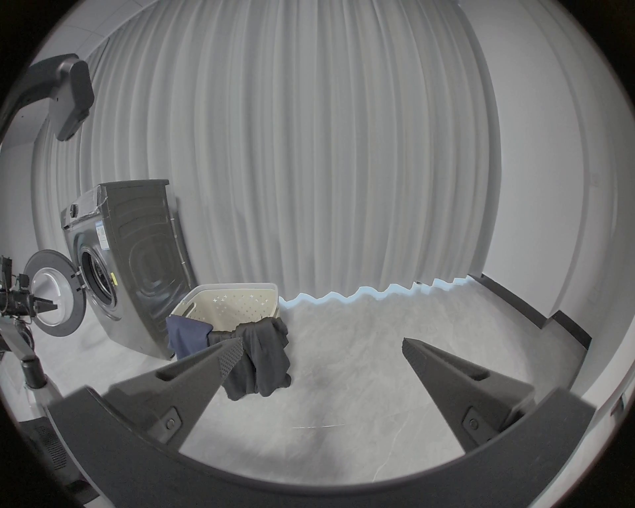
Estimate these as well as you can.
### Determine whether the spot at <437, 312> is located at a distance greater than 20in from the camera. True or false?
True

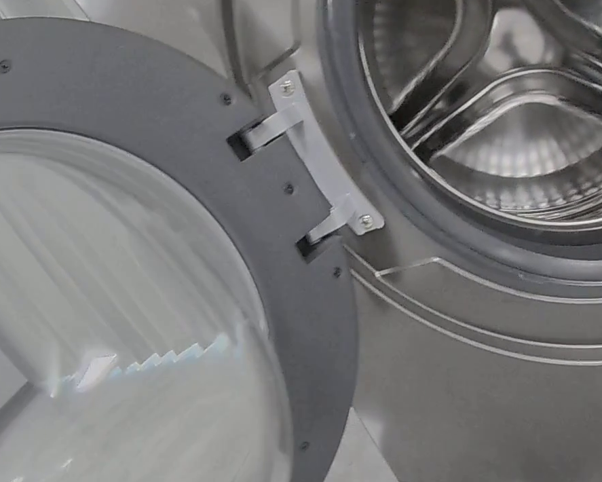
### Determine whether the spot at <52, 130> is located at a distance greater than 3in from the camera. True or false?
True

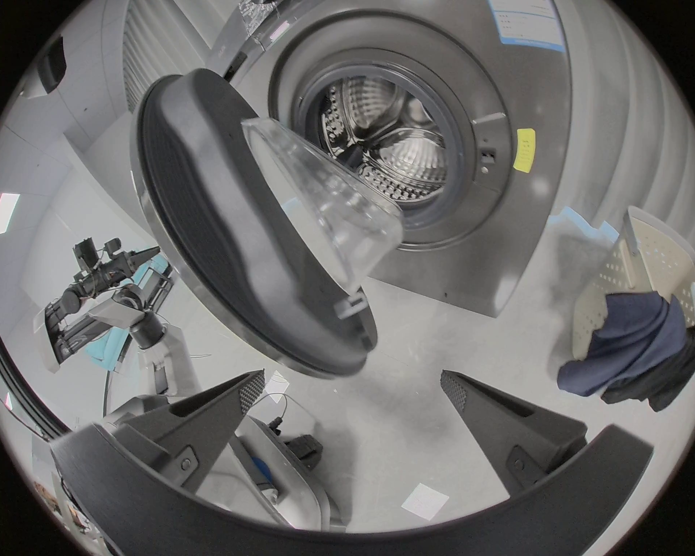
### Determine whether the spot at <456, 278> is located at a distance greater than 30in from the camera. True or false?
False

